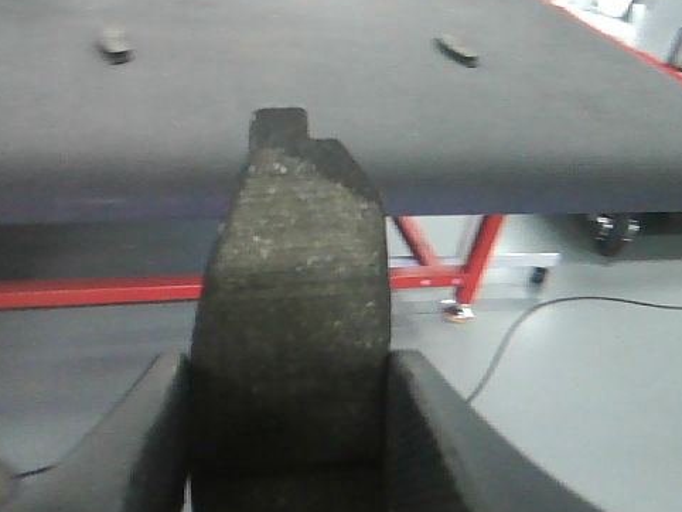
How far away from the viewer does the spot at (70, 355) sit?
(A) 1.6 metres (B) 0.7 metres
Answer: (A)
How far away from the viewer does the spot at (556, 307) sit?
(A) 2.1 metres (B) 4.1 metres
Answer: (A)
How far away from the viewer does the spot at (531, 272) sit?
(A) 1.3 metres (B) 2.2 metres
Answer: (B)
How far away from the viewer does the spot at (538, 416) sit?
(A) 0.9 metres (B) 6.8 metres (C) 1.7 metres (D) 3.4 metres
Answer: (C)
How far away from the viewer does the spot at (9, 384) sit?
(A) 1.5 metres (B) 2.8 metres (C) 0.8 metres
Answer: (A)
